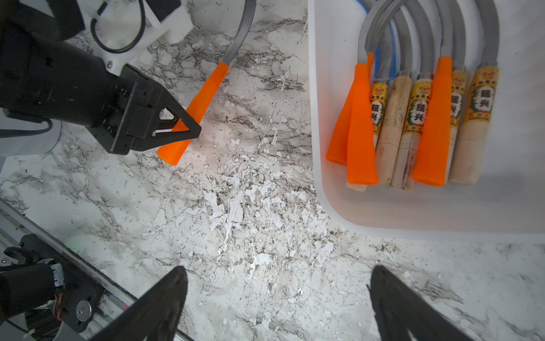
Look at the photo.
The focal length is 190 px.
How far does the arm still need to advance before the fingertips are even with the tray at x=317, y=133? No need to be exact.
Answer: 13 cm or so.
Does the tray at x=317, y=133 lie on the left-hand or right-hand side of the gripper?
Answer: I'm going with right.
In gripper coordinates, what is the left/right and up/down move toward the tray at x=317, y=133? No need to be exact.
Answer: You'd move 4 cm right and 3 cm up.
